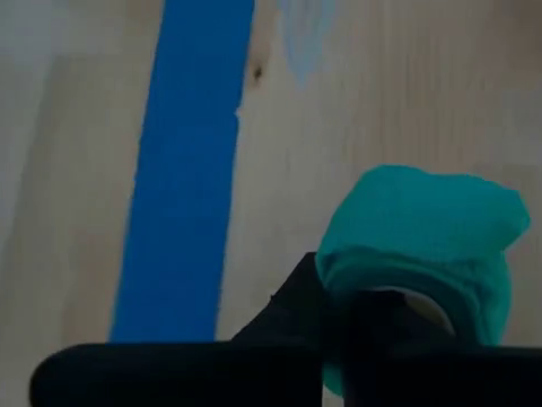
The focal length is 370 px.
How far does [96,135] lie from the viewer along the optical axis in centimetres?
19.2

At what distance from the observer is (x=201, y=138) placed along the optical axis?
6.89 inches

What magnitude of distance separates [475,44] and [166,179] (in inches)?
5.91

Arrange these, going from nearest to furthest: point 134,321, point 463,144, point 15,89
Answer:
point 463,144, point 134,321, point 15,89

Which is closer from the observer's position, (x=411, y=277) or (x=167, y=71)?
(x=411, y=277)

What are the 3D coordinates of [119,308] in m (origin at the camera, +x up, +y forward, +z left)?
(-0.048, 0.168, 0.069)

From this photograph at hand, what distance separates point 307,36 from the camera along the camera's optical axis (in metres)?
0.171

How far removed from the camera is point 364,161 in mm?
152

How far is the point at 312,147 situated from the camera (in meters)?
0.159

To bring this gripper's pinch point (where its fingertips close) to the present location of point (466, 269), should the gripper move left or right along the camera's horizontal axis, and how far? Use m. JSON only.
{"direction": "right", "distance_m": 0.025}

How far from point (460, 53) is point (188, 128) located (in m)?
0.127

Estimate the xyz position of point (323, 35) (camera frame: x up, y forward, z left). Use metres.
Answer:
(0.079, 0.169, -0.025)

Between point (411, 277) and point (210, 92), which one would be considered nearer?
point (411, 277)

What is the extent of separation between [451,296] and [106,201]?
16.2 centimetres

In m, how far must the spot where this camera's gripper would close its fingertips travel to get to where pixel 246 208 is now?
0.062

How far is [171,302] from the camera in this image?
6.38 inches

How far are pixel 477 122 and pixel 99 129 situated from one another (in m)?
0.179

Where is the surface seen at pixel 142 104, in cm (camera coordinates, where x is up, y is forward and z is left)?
(5.0, 18.9, 6.5)

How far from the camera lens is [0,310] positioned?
186 mm

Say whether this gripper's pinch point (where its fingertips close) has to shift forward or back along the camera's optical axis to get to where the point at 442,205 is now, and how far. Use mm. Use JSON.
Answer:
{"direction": "back", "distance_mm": 30}

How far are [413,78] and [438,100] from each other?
0.014 meters

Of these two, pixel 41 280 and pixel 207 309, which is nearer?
pixel 207 309

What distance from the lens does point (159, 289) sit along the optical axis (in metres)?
0.165

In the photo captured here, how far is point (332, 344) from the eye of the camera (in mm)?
81

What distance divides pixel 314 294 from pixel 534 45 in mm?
146

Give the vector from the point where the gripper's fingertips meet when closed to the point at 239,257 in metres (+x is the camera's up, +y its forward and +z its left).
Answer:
(-0.004, 0.050, 0.029)

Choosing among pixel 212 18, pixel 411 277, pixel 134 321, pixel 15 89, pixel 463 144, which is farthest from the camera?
pixel 15 89
